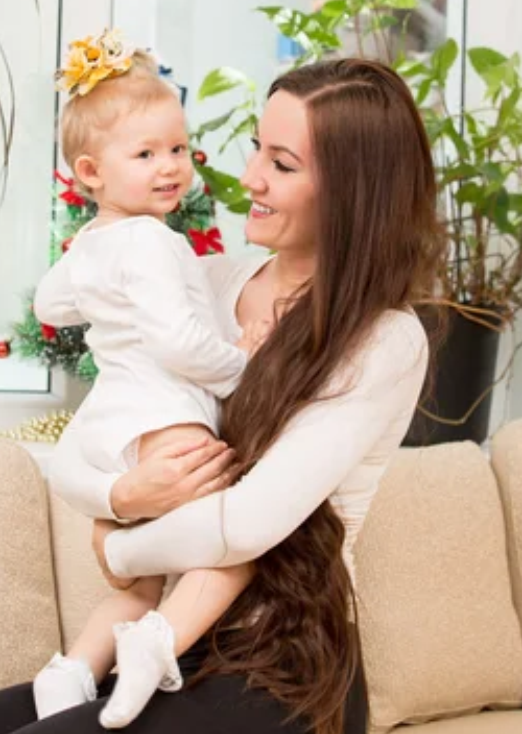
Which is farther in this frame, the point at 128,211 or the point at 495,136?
the point at 495,136

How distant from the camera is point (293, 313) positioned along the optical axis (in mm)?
2007

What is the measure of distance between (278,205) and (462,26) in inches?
67.4

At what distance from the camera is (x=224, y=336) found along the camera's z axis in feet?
7.01

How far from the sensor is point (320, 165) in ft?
6.50

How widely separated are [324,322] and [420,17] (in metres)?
1.85

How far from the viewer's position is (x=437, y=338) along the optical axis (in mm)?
2166

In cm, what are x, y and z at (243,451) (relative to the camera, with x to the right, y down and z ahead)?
(-2, 10, 196)

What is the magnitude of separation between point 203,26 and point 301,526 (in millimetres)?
1768

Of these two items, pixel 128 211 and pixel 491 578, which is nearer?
pixel 128 211

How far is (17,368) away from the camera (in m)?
3.23

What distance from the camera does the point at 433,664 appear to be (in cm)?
249

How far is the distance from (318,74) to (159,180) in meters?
0.24

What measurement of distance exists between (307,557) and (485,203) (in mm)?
1368

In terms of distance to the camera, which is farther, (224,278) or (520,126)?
(520,126)

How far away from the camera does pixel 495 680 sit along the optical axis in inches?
101

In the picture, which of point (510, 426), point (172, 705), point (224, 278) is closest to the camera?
point (172, 705)

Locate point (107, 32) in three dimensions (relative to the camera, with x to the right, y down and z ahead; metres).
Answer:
(-0.20, -0.43, 2.09)

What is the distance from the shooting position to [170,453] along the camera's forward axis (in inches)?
75.2

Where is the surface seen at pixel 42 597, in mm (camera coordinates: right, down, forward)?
(-317, 335, 2376)

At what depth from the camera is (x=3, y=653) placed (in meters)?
2.30

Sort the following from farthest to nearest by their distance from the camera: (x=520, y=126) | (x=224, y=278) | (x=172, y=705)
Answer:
(x=520, y=126) > (x=224, y=278) > (x=172, y=705)

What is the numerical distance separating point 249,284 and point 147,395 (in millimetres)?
303
